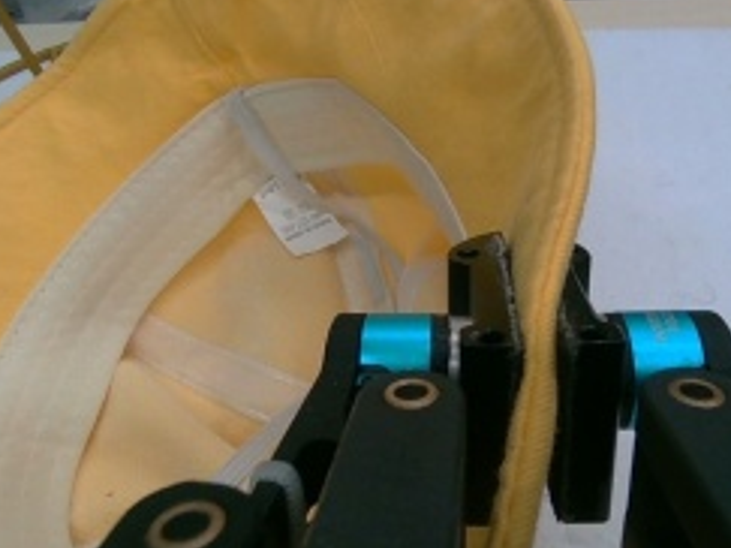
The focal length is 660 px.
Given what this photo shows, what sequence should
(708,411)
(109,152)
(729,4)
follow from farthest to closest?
(729,4) > (109,152) > (708,411)

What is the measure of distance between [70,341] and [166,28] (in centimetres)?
9.7

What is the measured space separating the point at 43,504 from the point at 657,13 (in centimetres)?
32.7

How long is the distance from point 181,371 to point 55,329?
39mm

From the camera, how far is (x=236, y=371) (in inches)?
7.90

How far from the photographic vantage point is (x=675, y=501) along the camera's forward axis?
6.0cm

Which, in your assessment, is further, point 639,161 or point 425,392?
point 639,161

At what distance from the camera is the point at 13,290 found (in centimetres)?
20.7

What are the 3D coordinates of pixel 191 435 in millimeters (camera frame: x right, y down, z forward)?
(-48, 45, 193)

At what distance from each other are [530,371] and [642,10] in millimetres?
302

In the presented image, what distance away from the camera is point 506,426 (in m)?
0.080

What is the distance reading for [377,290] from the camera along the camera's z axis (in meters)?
0.204

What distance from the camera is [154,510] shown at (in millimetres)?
58

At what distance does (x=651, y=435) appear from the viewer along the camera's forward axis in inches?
2.56

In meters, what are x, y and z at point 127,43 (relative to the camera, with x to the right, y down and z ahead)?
(-0.069, -0.067, 0.199)

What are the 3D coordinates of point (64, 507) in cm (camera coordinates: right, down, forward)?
(-8.0, 6.3, 18.7)

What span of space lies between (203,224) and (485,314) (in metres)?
0.149

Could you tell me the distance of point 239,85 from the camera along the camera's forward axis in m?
0.203

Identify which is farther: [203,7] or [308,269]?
[308,269]

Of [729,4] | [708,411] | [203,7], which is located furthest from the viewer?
[729,4]

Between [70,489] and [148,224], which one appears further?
[148,224]

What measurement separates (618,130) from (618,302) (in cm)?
8.6

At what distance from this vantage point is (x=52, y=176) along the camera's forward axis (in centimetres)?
21.0
